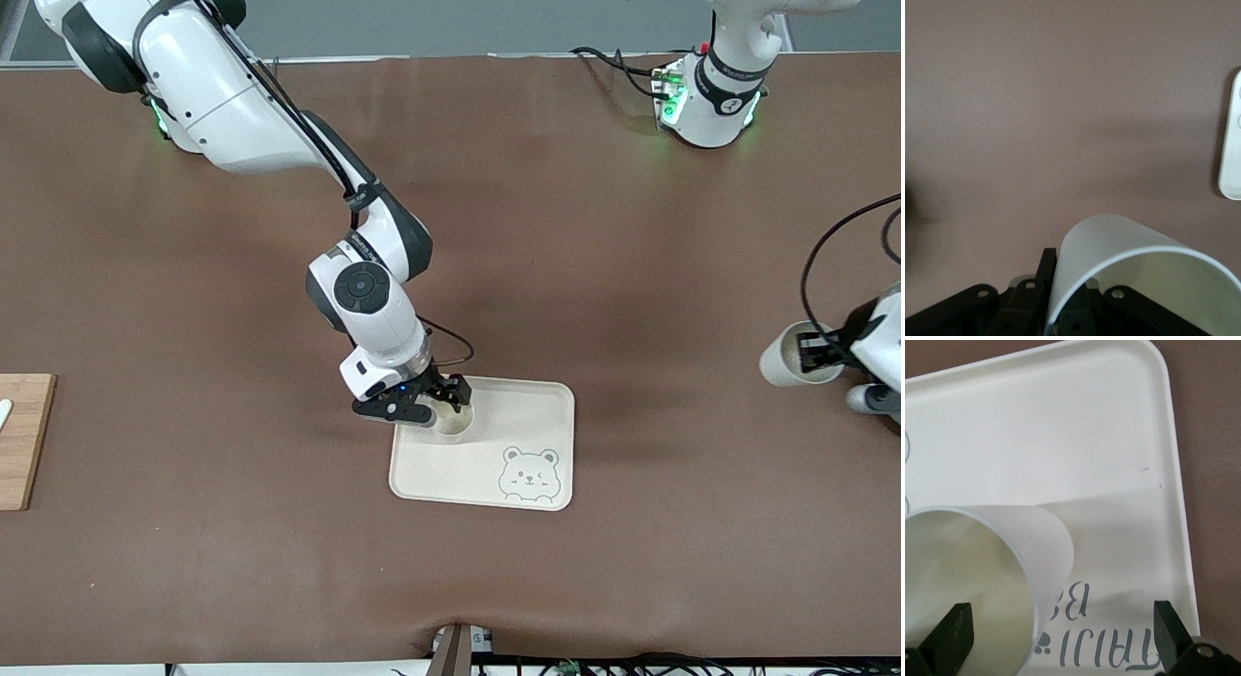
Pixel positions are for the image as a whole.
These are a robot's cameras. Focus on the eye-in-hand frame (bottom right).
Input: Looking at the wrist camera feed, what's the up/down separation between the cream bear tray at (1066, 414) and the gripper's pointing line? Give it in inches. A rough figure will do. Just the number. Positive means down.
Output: -4
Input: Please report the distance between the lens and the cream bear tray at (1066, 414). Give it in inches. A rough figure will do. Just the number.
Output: 7
